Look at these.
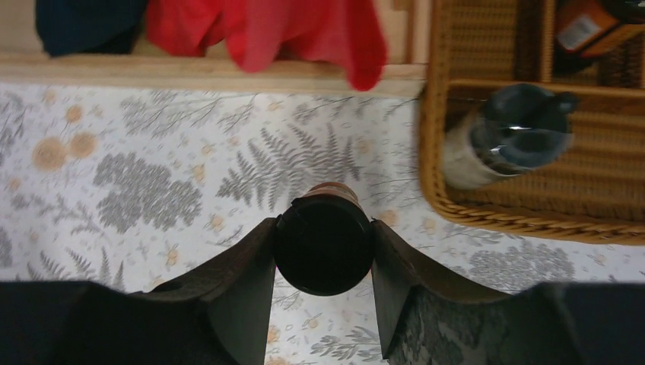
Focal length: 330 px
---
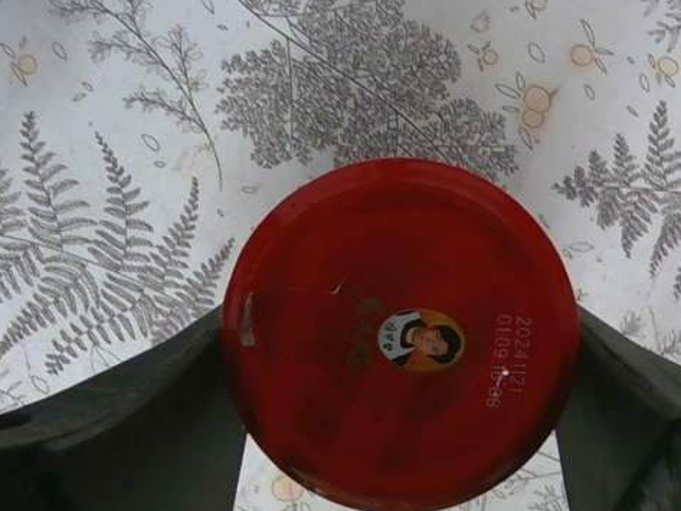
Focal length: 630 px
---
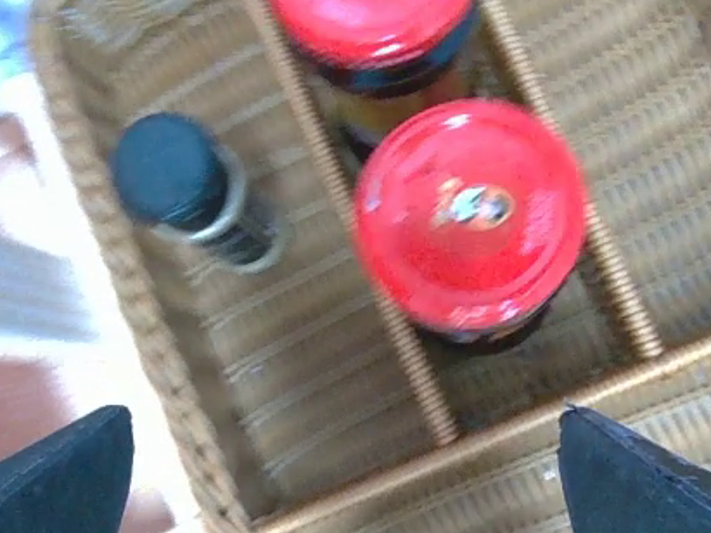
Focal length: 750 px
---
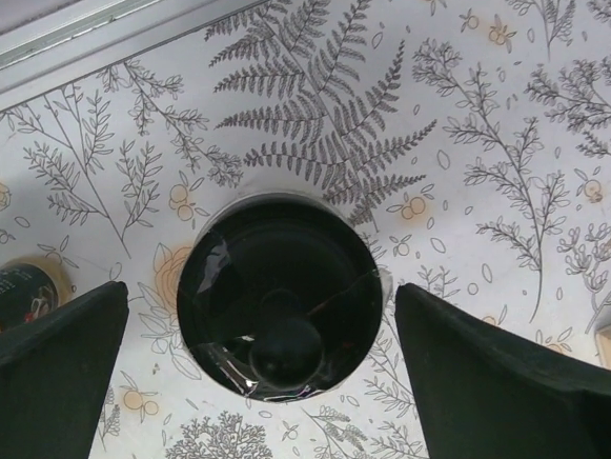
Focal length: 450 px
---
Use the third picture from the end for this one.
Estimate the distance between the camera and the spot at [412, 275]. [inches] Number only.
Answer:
4.3
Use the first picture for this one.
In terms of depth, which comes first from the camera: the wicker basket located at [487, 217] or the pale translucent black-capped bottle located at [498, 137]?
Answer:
pale translucent black-capped bottle
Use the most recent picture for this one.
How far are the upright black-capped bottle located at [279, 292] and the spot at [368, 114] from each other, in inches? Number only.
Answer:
5.5
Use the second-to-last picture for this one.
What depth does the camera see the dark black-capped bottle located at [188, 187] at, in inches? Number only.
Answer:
10.3
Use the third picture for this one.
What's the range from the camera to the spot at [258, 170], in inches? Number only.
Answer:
14.7
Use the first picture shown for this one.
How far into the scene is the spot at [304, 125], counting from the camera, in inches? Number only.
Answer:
14.1
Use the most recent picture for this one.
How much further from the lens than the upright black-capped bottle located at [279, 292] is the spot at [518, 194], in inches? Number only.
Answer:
4.9
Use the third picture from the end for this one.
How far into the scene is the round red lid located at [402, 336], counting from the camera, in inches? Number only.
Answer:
4.4
